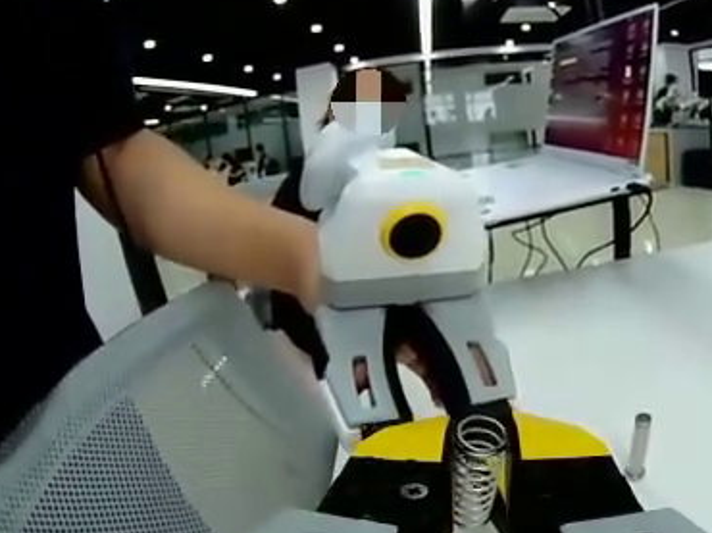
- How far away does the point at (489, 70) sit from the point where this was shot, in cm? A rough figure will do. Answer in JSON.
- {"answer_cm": 480}
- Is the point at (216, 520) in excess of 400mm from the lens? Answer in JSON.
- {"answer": false}
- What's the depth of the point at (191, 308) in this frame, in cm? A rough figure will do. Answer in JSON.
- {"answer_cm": 30}
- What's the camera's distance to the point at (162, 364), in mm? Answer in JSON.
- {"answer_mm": 259}
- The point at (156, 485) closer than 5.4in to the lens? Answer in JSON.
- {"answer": false}
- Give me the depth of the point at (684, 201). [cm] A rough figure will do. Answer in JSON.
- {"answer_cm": 335}
